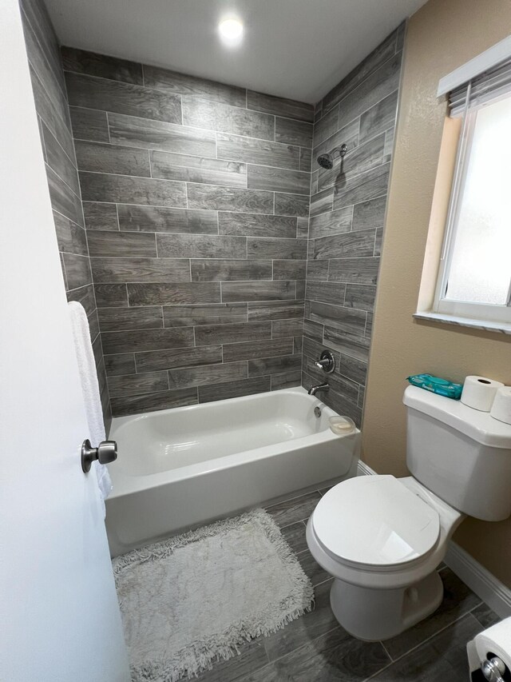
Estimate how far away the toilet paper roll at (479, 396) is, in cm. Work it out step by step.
Edges: (462, 387), (494, 398)
Physical size ≈ 13.3 cm
Size in pixels = √((494 - 462)² + (398 - 387)²) = 34 px
Focal length ≈ 280 px
Depth = focal length × physical size / size in pixels = 280 × 13.3 / 34 = 109.5 cm
